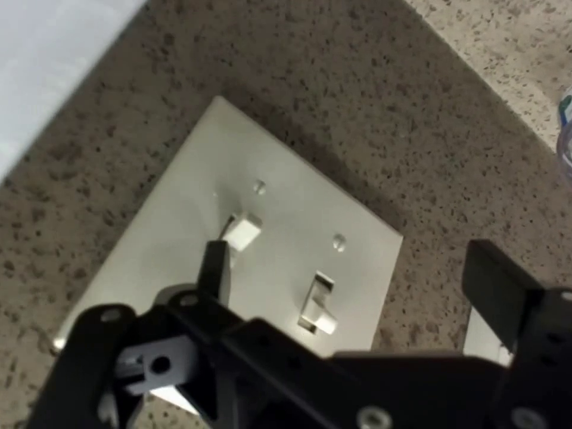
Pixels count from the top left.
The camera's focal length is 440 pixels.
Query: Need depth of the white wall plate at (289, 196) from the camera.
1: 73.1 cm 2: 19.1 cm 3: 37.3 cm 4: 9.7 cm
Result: 2
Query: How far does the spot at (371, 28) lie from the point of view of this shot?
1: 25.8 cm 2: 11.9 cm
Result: 1
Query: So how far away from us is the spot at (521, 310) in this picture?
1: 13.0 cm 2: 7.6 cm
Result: 1
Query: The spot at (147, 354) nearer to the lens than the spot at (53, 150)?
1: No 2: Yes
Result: 2
